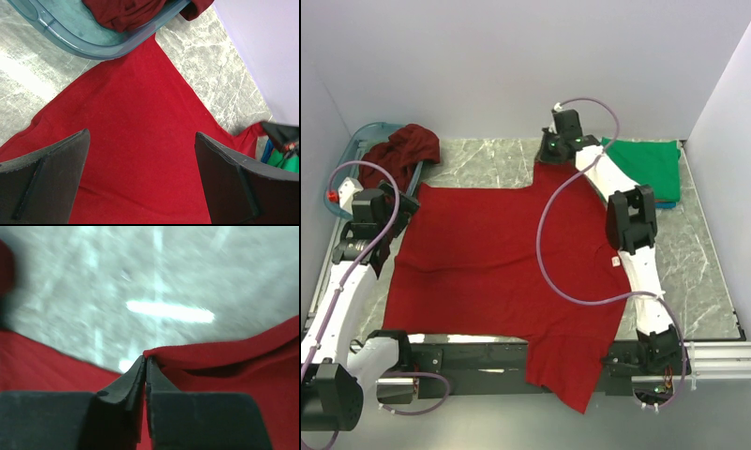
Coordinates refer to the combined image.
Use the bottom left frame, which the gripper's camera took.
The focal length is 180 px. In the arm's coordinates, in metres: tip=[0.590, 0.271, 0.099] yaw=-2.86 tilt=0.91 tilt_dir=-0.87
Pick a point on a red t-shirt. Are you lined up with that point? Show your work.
Red t-shirt: pixel (224, 354)
Spot straight below the gripper: (178, 349)
Gap right in the image ≈ 0.053 m
Gap up in the image ≈ 0.001 m
Image right, in the arm's axes = (cos(yaw), sin(yaw)) = (cos(-2.86), sin(-2.86)) = (-0.961, -0.278)
Image up, in the arm's axes = (-sin(yaw), cos(yaw)) = (0.278, -0.961)
Move = gap right × image right + gap up × image up = 0.053 × (-0.961, -0.278) + 0.001 × (0.278, -0.961) = (-0.051, -0.016) m
Target = tip + move = (0.590, 0.271) + (-0.051, -0.016) = (0.539, 0.255) m
Length of the move = √((-0.051)² + (-0.016)²) = 0.053 m
Lined up (within 0.02 m)? 0.053 ≥ 0.02, so no
